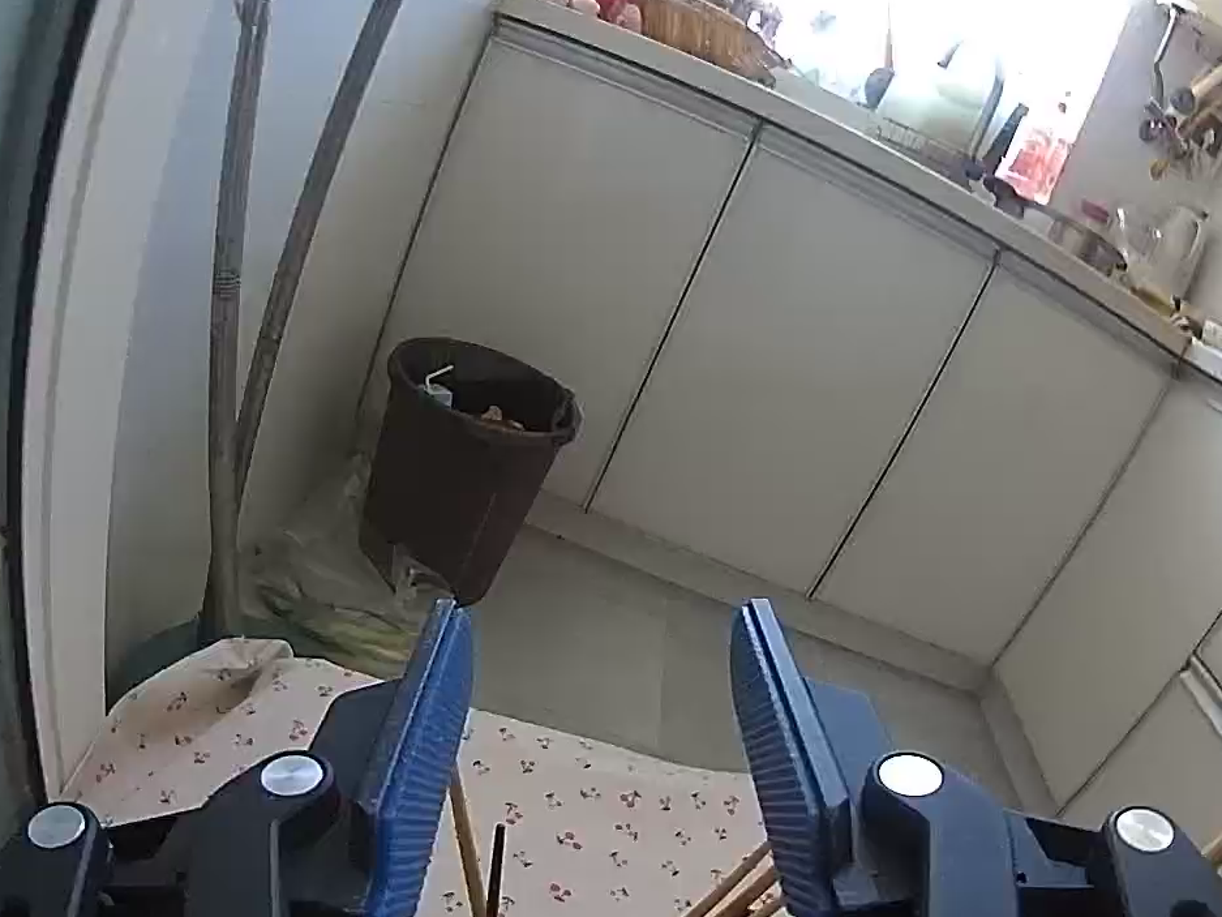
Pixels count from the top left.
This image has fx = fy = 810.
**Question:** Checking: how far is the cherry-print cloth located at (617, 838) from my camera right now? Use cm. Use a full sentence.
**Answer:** The range from the camera to the cherry-print cloth located at (617, 838) is 49.6 cm.

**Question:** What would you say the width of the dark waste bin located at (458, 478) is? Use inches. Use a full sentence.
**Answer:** The physical width of the dark waste bin located at (458, 478) comes out to 8.5 in.

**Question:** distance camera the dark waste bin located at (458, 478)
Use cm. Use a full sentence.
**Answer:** The dark waste bin located at (458, 478) has a depth from the camera of 96.1 cm.

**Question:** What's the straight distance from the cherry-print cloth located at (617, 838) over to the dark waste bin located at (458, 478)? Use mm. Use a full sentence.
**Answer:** The distance separating the cherry-print cloth located at (617, 838) and the dark waste bin located at (458, 478) is roughly 547 mm.

